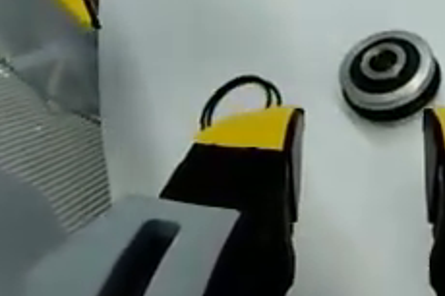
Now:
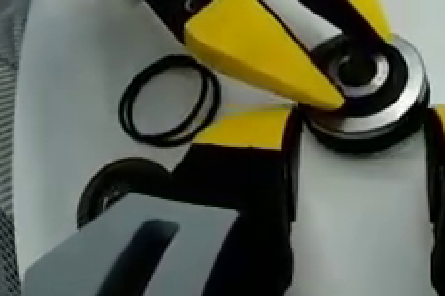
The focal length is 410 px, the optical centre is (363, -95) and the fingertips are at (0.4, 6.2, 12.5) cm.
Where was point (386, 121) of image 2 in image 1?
[409, 96]
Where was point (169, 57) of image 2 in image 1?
[241, 77]
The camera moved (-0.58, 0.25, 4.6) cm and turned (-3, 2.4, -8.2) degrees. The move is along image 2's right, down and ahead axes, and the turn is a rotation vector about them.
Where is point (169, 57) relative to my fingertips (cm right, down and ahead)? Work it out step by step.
In image 1: (241, 77)
Lens distortion: too large to triangulate
Estimated depth ≈ 16.0 cm
Right of the camera ≈ -8.7 cm
Down from the camera ≈ 6.8 cm
From the fingertips = (right, down, depth) - fingertips = (-8.7, 6.8, 16.0) - (0.4, 6.2, 12.5) = (-9.1, 0.6, 3.5) cm
Between the fingers? no
